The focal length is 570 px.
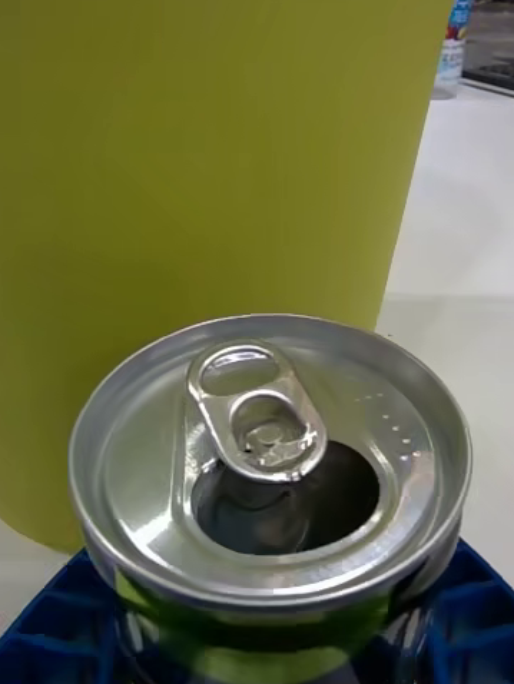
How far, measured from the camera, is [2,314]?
11.6 centimetres

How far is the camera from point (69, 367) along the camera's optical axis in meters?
0.124

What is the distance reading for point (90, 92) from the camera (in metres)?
0.087

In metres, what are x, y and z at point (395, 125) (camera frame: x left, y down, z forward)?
(-0.031, -0.049, 0.125)

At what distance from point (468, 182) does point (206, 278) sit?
376 millimetres

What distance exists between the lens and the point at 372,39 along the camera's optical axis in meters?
0.104

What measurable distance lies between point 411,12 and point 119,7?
0.200ft

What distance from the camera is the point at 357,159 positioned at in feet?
0.390

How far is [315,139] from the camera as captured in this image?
0.107m

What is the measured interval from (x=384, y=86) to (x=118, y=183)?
5.8cm

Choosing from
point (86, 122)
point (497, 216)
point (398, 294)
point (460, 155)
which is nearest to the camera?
point (86, 122)

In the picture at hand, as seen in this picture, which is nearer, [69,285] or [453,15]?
[69,285]

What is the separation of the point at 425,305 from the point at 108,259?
214mm

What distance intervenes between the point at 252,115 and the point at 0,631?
15.3 cm

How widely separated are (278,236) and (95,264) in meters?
0.037

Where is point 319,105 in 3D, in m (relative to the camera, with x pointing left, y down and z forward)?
(-0.012, -0.044, 0.104)

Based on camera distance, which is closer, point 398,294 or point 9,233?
point 9,233

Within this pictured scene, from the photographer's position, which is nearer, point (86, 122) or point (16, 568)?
point (86, 122)

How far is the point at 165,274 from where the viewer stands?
11.1 centimetres

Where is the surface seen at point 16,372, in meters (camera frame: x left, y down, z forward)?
(0.054, 0.007, 0.127)

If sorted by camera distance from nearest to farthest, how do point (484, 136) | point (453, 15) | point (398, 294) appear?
1. point (398, 294)
2. point (484, 136)
3. point (453, 15)

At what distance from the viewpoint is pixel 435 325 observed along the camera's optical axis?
272 mm

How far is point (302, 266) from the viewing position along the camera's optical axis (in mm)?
125
